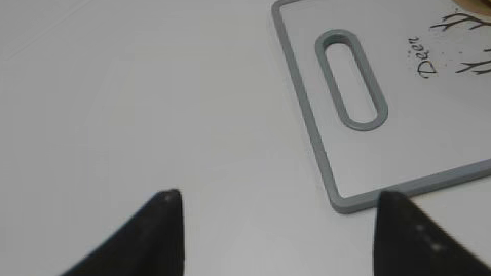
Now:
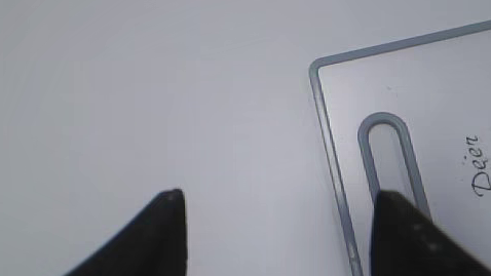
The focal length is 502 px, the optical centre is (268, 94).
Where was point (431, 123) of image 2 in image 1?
[378, 33]
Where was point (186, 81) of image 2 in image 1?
[165, 30]
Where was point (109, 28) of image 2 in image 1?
[101, 2]
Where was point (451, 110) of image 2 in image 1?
[393, 22]
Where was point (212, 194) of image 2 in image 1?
[183, 109]
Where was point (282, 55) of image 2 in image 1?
[249, 5]
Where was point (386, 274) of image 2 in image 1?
on the gripper
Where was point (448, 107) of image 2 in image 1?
[390, 20]
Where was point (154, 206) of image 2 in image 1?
on the gripper
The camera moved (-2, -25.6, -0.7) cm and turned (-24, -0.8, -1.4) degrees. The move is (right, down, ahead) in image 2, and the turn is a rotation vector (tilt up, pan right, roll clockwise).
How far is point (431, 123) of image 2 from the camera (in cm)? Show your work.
Match in image 1: (378, 33)
Lens distortion: small
Without the rotation = (378, 33) rotated by (24, 0.8, 1.4) degrees = (408, -204)
Parallax in y = -204 - 123 = -327 px
Pixels from centre = -204 - 94 = -298 px
Depth = (focal length * move down - pixels from centre * move ahead) / parallax = (502 * (-25.6) - (-298) * (-0.7)) / (-327) = (-12851.2 - 208.6) / (-327) = -13059.8 / (-327) = 39.9 cm
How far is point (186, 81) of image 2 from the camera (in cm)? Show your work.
Match in image 1: (165, 30)
Lens distortion: small
Without the rotation = (165, 30) rotated by (24, 0.8, 1.4) degrees = (161, -213)
Parallax in y = -213 - 81 = -294 px
Pixels from centre = -213 - 94 = -307 px
Depth = (focal length * move down - pixels from centre * move ahead) / parallax = (502 * (-25.6) - (-307) * (-0.7)) / (-294) = (-12851.2 - 214.9) / (-294) = -13066.1 / (-294) = 44.4 cm
